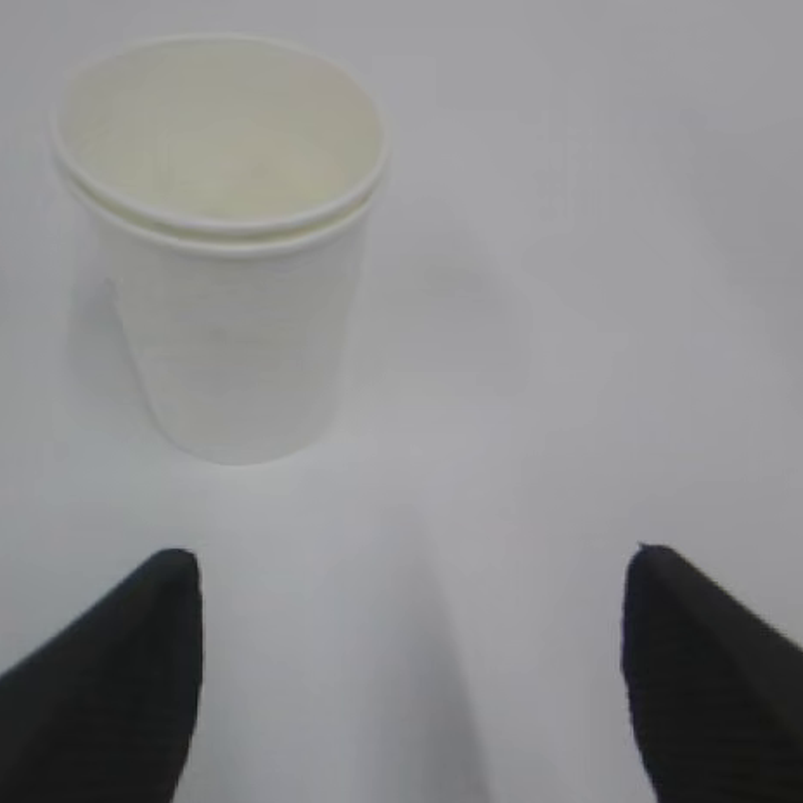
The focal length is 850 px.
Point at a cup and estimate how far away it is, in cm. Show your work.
Position in the image: (224, 156)
Endpoints: (177, 38), (328, 421)
Size in pixels = √((328 - 177)² + (421 - 38)²) = 412 px
Actual size ≈ 10.0 cm
Distance = focal length × actual size / size in pixels = 850 × 10.0 / 412 = 20.6 cm
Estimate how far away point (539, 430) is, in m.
0.238
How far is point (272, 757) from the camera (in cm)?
17.3
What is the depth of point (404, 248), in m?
0.287
